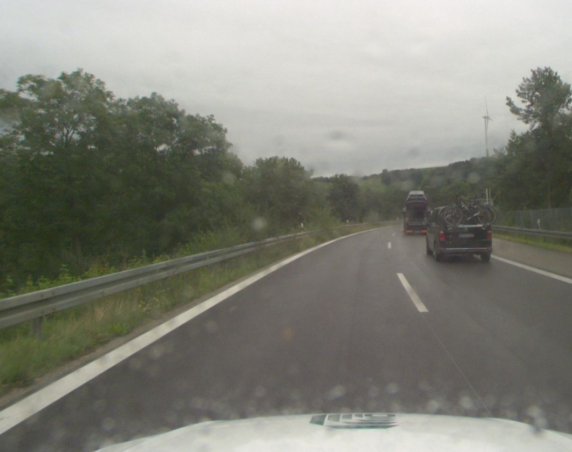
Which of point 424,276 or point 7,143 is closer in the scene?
point 424,276

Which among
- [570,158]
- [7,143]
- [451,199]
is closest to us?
[451,199]

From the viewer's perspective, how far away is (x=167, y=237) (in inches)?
1621

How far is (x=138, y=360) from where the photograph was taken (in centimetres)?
587

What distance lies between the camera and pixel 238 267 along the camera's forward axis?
1455cm

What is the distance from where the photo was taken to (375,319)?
7.51 m

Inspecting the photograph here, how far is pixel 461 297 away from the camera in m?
9.21

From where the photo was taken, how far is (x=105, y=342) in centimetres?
661

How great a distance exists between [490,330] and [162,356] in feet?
13.1

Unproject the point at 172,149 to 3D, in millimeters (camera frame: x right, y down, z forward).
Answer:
(-7919, -5404, 38678)

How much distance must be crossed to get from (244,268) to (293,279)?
229 centimetres

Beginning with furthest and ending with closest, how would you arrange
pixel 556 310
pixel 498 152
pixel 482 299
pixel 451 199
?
pixel 498 152, pixel 451 199, pixel 482 299, pixel 556 310

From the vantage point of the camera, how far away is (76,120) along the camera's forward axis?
109 ft

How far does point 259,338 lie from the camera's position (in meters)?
6.64

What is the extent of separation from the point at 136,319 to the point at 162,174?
38810 mm

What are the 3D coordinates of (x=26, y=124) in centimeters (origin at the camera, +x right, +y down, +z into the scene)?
(-1456, -574, 3175)

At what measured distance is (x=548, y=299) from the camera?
8.84 meters

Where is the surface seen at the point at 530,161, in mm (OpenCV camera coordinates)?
(18686, -4889, 37853)

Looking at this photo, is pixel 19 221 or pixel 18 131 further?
pixel 19 221

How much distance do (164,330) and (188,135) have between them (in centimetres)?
3366

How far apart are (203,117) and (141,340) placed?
3531 centimetres

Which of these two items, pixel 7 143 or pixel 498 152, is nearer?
pixel 7 143

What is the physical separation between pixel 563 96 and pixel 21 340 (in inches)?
1533
